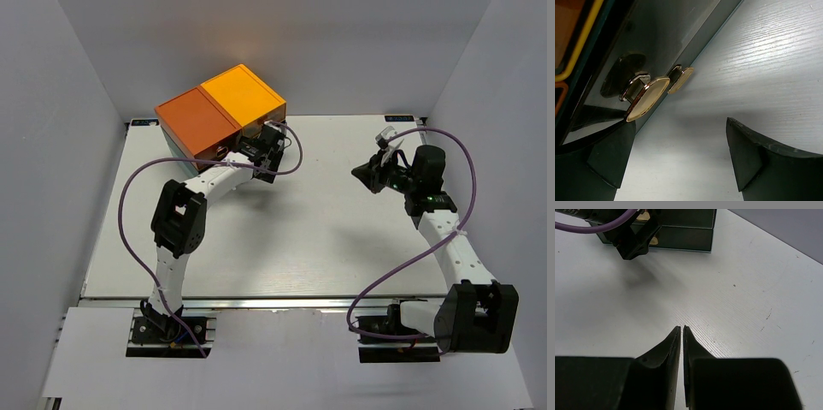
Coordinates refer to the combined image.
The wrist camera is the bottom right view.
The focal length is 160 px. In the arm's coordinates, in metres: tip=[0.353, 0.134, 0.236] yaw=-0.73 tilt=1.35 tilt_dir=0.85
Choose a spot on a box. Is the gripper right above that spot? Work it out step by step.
Box: pixel (680, 227)
Going straight down, the gripper lands at: (688, 366)
Gap right in the picture ≈ -0.019 m
Gap up in the picture ≈ 0.313 m
Picture right, in the arm's axes = (cos(yaw), sin(yaw)) = (cos(-0.73), sin(-0.73)) = (0.745, -0.667)
Picture up, in the arm's axes = (-sin(yaw), cos(yaw)) = (0.667, 0.745)
Move = gap right × picture right + gap up × picture up = -0.019 × (0.745, -0.667) + 0.313 × (0.667, 0.745) = (0.195, 0.246) m
New position = tip + move = (0.353, 0.134) + (0.195, 0.246) = (0.548, 0.380) m
Length of the move = √(0.195² + 0.246²) = 0.314 m
Lined up (within 0.02 m)? 0.314 ≥ 0.02, so no
